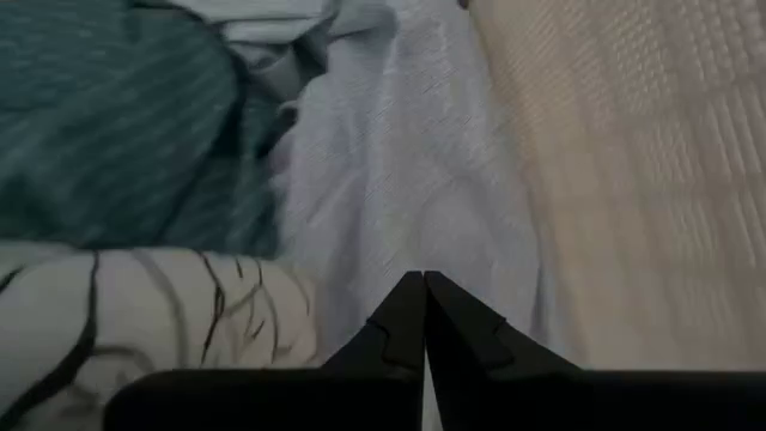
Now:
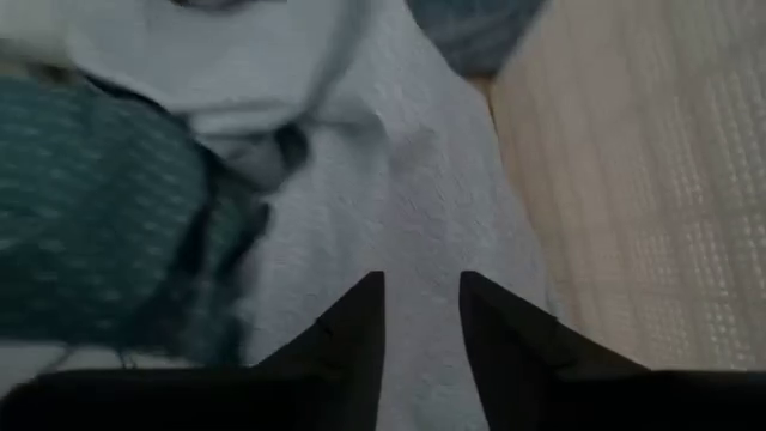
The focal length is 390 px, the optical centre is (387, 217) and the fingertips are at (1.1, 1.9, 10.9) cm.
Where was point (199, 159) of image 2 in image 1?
[231, 65]
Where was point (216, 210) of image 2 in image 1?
[247, 107]
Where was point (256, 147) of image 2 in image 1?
[279, 57]
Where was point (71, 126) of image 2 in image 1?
[121, 30]
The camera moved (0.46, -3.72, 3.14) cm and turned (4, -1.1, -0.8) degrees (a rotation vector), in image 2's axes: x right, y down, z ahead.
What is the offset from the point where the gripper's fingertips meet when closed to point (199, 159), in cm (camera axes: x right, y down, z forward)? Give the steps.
Same point in image 1: (231, 65)
Lens distortion: small
Corrected for the turn = (231, 65) rotated by (-4, 1.1, 0.8) degrees = (245, 95)
Parallax in y = 95 − 159 = -64 px
Pixels from centre = 95 − 217 = -122 px
Depth = (focal length × move down − pixels from centre × move ahead) ÷ parallax = (390 × (-3.72) − (-122) × 3.14) ÷ (-64) = (-1450.8 − (-383.08)) ÷ (-64) = -1067.72 ÷ (-64) = 16.7 cm
Right of the camera = (x − centre x) × depth ÷ focal length = (199 − 387) × 16.7 ÷ 390 = -8.1 cm
Down from the camera = (y − centre y) × depth ÷ focal length = (159 − 217) × 16.7 ÷ 390 = -2.5 cm
Offset = (right, down, depth) − fingertips = (-8.1, -2.5, 16.7) − (1.1, 1.9, 10.9) = (-9.2, -4.4, 5.8) cm
Would the fingertips close on that exact spot? no
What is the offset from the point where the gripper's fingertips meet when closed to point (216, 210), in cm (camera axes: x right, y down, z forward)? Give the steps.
Same point in image 1: (247, 107)
Lens distortion: small
Corrected for the turn = (247, 107) rotated by (-4, 1.1, 0.8) degrees = (259, 135)
Parallax in y = 135 − 210 = -75 px
Pixels from centre = 135 − 217 = -82 px
Depth = (focal length × move down − pixels from centre × move ahead) ÷ parallax = (390 × (-3.72) − (-82) × 3.14) ÷ (-75) = (-1450.8 − (-257.48)) ÷ (-75) = -1193.32 ÷ (-75) = 15.9 cm
Right of the camera = (x − centre x) × depth ÷ focal length = (216 − 387) × 15.9 ÷ 390 = -7.0 cm
Down from the camera = (y − centre y) × depth ÷ focal length = (210 − 217) × 15.9 ÷ 390 = -0.3 cm
Offset = (right, down, depth) − fingertips = (-7.0, -0.3, 15.9) − (1.1, 1.9, 10.9) = (-8.1, -2.2, 5.0) cm
Would the fingertips close on that exact spot? no
